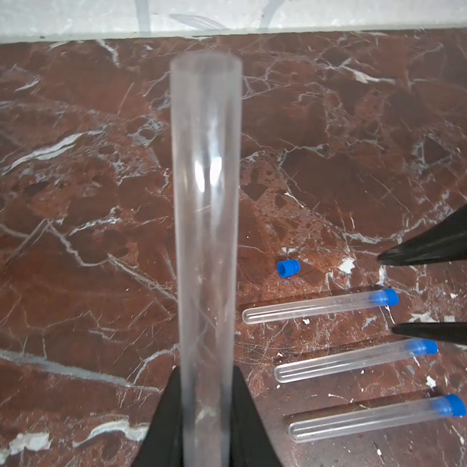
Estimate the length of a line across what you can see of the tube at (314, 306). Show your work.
True size ≈ 16.0 cm
Edge pixels: (242, 316), (398, 296)
Size in the image = √((398 - 242)² + (316 - 296)²) = 157 px
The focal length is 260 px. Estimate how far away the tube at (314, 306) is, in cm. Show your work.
Distance from the camera = focal length · true size / size in the image = 260 · 16.0 / 157 = 26.5 cm
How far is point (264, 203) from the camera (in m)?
0.312
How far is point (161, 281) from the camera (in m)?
0.271
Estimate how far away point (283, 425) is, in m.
0.232
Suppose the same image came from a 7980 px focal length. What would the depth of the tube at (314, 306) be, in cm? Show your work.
Distance from the camera = focal length · true size / size in the image = 7980 · 16.0 / 157 = 813.2 cm
